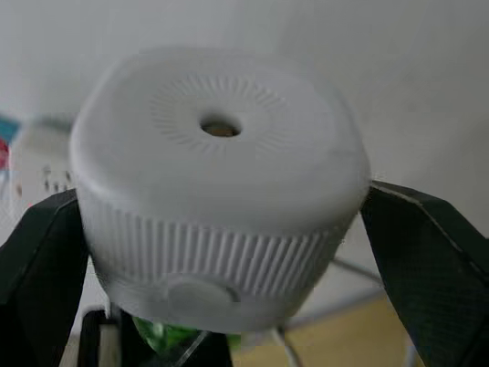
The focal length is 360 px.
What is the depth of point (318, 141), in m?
0.072
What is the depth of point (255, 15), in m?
0.173
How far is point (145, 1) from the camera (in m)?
0.176
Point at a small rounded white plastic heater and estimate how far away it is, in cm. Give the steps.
Pixel: (220, 165)
Endpoints: (72, 166), (355, 213)
Size in the image = sqrt((355 - 72)**2 + (213 - 166)**2) = 287 px
Physical size ~ 5.5 cm
Distance from the camera = focal length * physical size / size in the image = 360 * 5.5 / 287 = 6.9 cm
